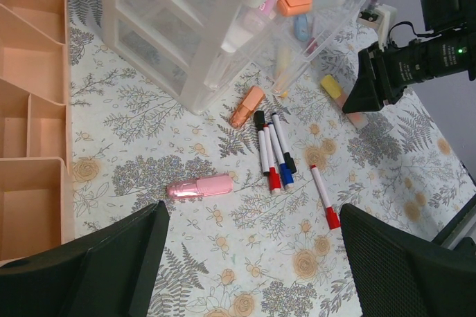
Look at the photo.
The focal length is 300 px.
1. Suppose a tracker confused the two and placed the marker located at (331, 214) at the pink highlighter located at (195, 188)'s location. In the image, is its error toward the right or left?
left
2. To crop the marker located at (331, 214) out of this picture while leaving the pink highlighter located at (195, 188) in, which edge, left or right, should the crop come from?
right
